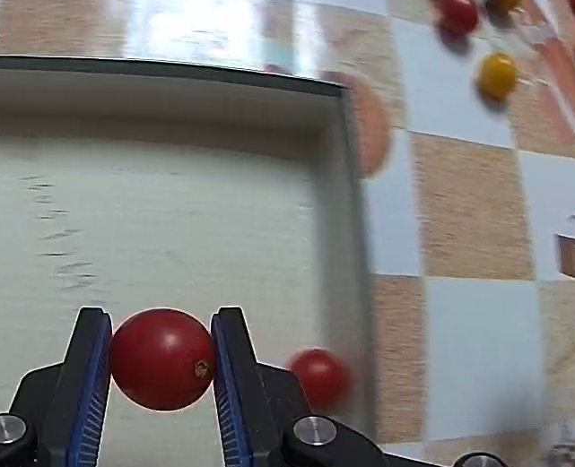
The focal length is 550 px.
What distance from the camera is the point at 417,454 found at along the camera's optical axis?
0.20 metres

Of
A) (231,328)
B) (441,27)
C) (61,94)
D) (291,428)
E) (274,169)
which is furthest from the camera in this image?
(441,27)

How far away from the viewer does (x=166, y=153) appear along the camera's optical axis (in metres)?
0.20

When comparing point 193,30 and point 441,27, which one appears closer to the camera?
point 193,30

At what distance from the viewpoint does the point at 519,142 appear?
0.26 m

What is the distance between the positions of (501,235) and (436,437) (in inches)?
3.71

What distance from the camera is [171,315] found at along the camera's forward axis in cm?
11.4

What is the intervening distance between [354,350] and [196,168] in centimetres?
8.9

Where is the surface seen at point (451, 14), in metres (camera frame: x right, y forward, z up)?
(0.089, 0.261, 0.108)

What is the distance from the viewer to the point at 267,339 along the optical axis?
7.66 inches

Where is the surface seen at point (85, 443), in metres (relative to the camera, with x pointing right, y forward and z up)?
(-0.031, 0.080, -0.034)

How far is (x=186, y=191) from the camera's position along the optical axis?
0.20 meters

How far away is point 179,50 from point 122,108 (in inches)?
1.81

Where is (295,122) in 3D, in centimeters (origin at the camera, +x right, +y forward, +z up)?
(0.4, 21.5, 4.3)

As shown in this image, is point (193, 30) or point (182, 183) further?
point (193, 30)

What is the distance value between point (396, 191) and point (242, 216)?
70 millimetres

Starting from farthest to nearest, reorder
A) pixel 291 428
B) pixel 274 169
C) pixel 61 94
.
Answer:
1. pixel 274 169
2. pixel 61 94
3. pixel 291 428

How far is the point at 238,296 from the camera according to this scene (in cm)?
19.6

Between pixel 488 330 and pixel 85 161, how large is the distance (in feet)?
0.58

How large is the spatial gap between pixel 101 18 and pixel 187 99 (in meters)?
0.07

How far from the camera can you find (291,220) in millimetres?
212

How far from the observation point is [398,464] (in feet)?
0.27
